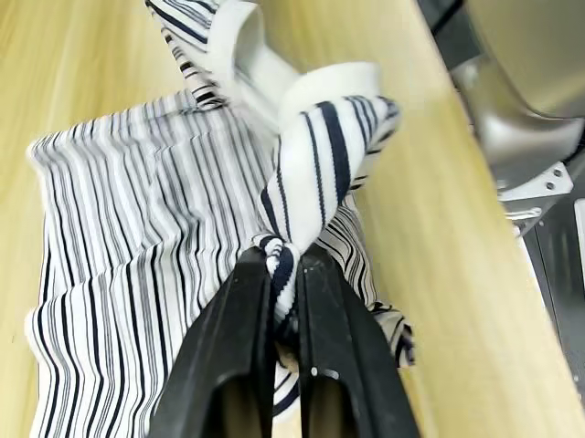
depth at the point at (80, 233): 0.232 m
shallower of the point at (84, 420) and the point at (84, 202): The point at (84, 420)
the point at (538, 316) distance from lens: 0.184 m
the point at (421, 32) distance to camera: 0.273 m
the point at (421, 32) to the point at (83, 271) straight line: 0.375 m
measured depth of the point at (83, 271): 0.219 m
viewer distance to the point at (430, 375): 0.180 m
